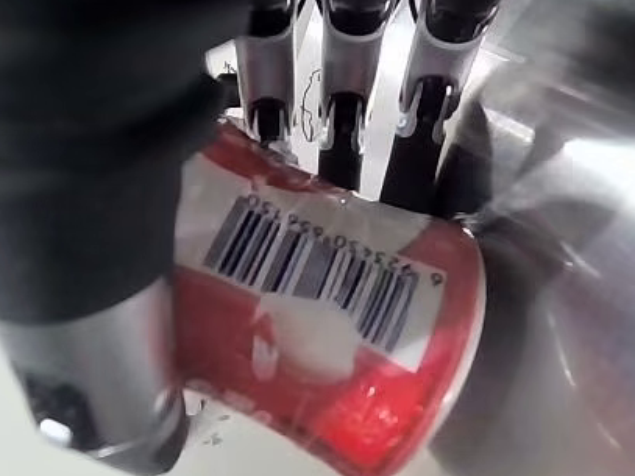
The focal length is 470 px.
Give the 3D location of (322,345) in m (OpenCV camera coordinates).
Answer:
(0.001, 0.020, 0.091)

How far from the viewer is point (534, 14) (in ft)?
0.650

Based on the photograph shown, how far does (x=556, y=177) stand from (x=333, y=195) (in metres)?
0.122

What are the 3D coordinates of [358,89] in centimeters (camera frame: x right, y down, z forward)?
(1.2, -4.4, 13.9)

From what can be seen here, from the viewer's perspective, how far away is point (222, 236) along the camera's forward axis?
0.093 meters

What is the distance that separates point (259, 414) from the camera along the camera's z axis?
9.4 centimetres

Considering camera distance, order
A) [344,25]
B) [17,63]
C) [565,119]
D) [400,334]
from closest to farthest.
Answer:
1. [17,63]
2. [400,334]
3. [344,25]
4. [565,119]

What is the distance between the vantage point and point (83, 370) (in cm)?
6.9

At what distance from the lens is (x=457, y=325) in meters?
0.093

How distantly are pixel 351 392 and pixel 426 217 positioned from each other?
4.1 centimetres

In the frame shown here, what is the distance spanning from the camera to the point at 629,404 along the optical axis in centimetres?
16.9

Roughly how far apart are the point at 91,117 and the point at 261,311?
52 mm

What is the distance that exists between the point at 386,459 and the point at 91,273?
6.3cm

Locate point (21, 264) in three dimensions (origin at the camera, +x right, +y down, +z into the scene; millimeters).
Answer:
(-37, 3, 57)

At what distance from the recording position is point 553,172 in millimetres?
187

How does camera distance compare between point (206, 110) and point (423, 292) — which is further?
point (423, 292)

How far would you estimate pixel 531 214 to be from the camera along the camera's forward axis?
0.625 ft

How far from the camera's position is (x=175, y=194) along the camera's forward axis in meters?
0.064

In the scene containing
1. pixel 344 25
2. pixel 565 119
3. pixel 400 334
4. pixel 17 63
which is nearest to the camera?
pixel 17 63

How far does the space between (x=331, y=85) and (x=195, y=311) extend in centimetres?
8.3

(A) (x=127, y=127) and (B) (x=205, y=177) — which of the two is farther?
(B) (x=205, y=177)

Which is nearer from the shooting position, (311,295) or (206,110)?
(206,110)
